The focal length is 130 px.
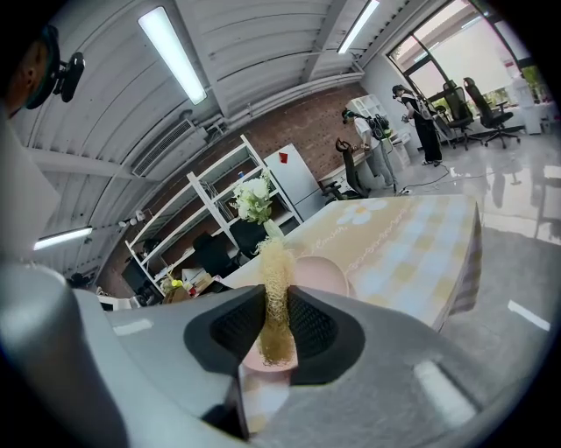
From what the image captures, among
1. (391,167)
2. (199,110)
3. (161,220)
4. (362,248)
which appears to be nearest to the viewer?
(362,248)

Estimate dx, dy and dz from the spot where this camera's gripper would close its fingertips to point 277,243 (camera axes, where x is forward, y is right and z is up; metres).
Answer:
(0.019, 0.007, 0.031)

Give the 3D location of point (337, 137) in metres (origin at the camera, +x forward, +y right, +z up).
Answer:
(2.491, 1.313, 1.820)

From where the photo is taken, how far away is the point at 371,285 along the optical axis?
175 millimetres

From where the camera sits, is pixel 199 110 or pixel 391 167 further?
pixel 391 167

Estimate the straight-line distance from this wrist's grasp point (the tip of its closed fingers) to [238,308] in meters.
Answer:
0.042

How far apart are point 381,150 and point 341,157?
901mm

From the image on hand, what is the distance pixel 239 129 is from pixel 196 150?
926 mm

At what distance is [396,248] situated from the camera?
0.197 m

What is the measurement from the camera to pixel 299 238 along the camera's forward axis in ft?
1.722

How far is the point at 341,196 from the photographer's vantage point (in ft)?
4.598

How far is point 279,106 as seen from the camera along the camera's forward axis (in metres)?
2.213

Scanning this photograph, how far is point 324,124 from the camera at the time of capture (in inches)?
95.66

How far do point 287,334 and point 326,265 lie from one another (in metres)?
0.186

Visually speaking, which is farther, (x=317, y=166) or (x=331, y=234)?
(x=317, y=166)

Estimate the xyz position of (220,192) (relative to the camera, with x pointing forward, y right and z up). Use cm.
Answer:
(238.2, -108.3, 54.1)

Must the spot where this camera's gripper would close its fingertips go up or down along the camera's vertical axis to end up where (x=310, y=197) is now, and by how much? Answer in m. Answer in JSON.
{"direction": "up", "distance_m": 0.410}

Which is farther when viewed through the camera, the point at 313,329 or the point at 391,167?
the point at 391,167

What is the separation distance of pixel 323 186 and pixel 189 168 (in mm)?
2587

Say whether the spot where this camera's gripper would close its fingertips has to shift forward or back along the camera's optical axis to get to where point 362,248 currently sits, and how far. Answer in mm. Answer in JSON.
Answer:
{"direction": "forward", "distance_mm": 156}

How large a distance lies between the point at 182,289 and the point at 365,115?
4264mm

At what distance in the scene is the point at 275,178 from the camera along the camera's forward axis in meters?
1.898

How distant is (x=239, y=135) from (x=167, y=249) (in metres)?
2.833

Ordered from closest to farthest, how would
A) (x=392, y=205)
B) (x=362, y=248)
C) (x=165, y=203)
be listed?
(x=362, y=248)
(x=392, y=205)
(x=165, y=203)

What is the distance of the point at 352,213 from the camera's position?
1.409 ft

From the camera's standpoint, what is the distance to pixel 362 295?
0.172 meters

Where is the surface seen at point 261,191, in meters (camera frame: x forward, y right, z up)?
(0.420, -0.051, 0.095)
